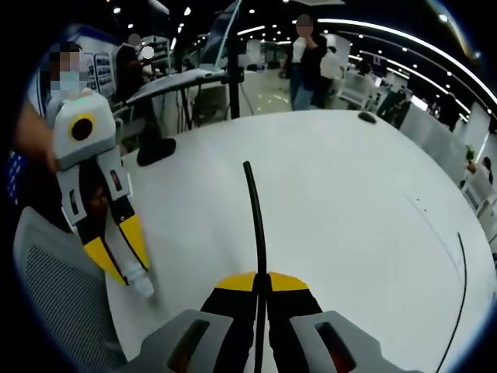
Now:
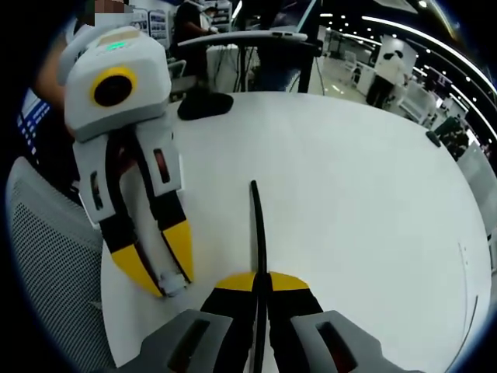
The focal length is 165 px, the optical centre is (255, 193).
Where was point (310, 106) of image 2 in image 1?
[238, 130]
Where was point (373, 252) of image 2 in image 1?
[300, 226]
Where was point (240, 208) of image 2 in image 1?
[192, 220]
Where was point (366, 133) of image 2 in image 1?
[289, 138]
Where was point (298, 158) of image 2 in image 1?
[228, 176]
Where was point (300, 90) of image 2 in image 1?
[232, 116]
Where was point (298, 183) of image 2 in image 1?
[229, 193]
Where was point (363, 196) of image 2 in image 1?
[284, 189]
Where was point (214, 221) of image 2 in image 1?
[177, 232]
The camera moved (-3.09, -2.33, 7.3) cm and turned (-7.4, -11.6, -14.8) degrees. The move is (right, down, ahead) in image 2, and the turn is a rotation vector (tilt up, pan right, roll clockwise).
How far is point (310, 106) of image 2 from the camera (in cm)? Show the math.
Match in image 1: (238, 130)
Lens distortion: too large to triangulate
Depth ≈ 29.2 cm
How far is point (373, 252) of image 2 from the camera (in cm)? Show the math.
Match in image 1: (300, 226)
Lens distortion: too large to triangulate
Depth ≈ 13.0 cm
